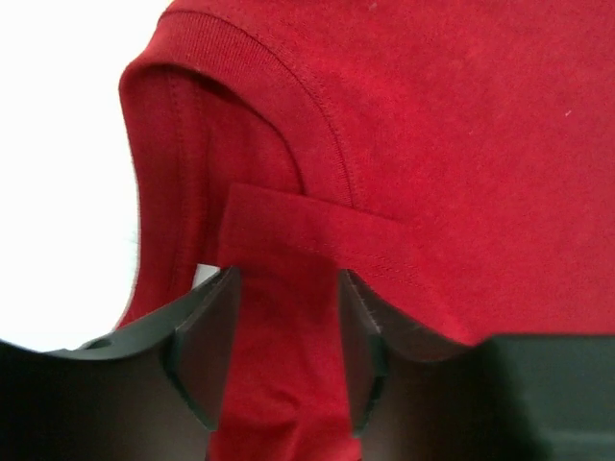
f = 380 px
(1) Tell me the distance from the viewpoint to point (295, 376).
a: 12 centimetres b: 4 centimetres c: 7 centimetres d: 19 centimetres
Solution: d
(2) Am I right that point (182, 347) is closer to the camera than point (64, 182), or not?
a: No b: Yes
Solution: b
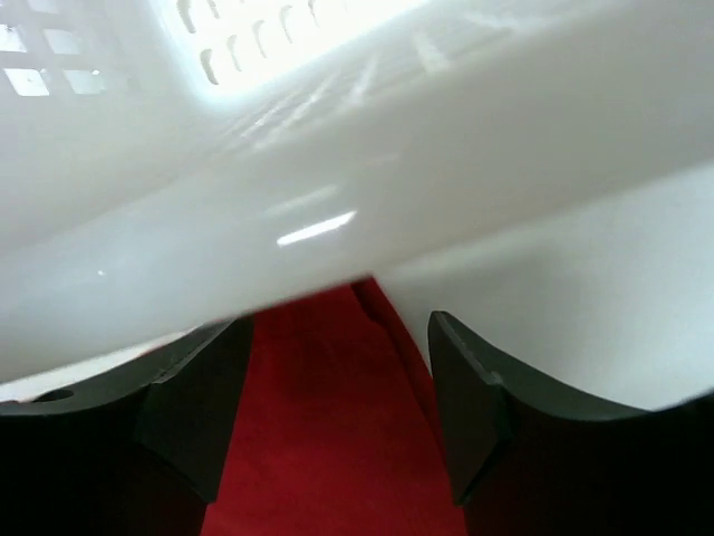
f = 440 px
(3) Tell me the distance from the viewpoint to point (468, 88).
a: 43 centimetres b: 24 centimetres c: 13 centimetres
Solution: c
(4) Am I right that point (25, 302) is closer to the camera than point (28, 29), or not?
a: No b: Yes
Solution: a
